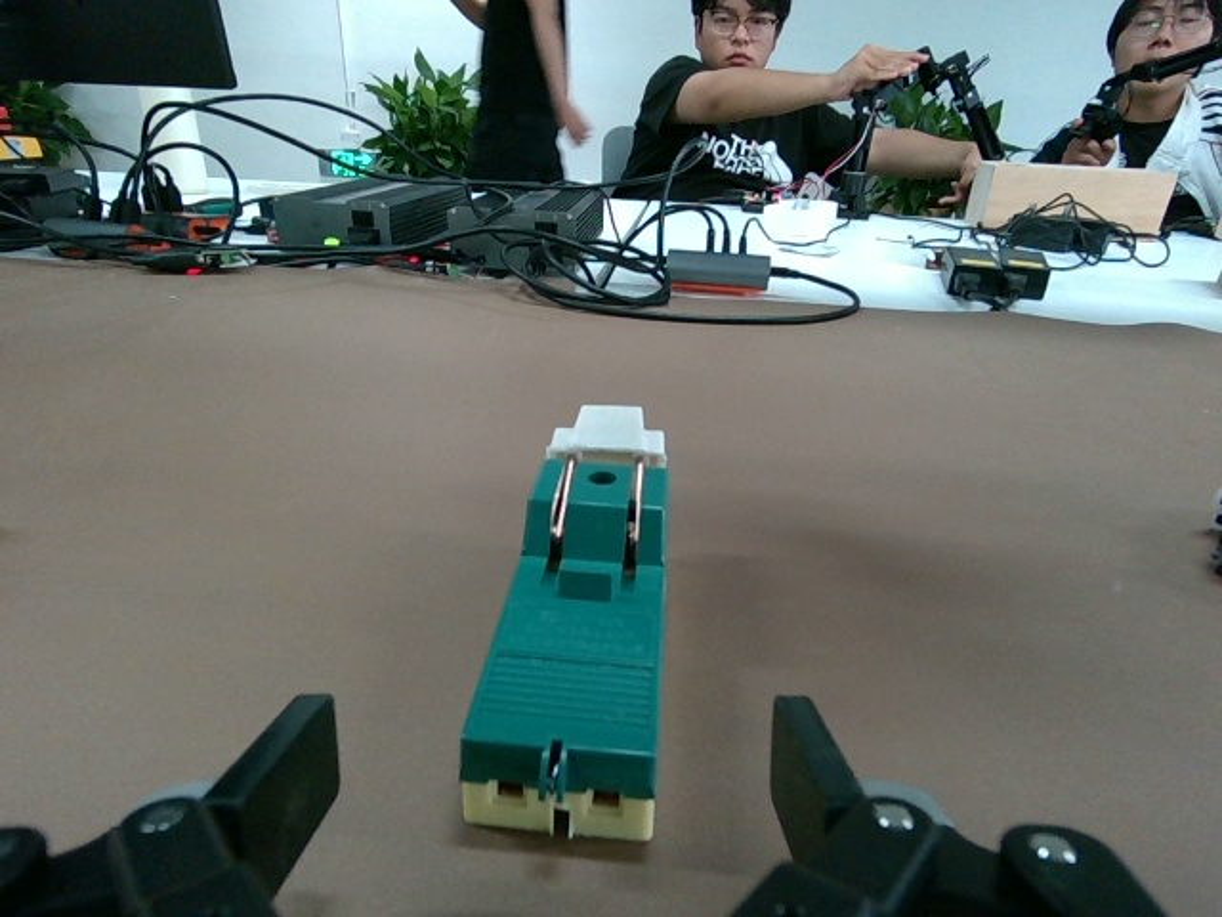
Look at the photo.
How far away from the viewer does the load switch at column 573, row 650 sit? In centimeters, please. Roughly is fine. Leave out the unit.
18
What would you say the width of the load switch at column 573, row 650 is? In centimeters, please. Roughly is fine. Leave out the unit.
4
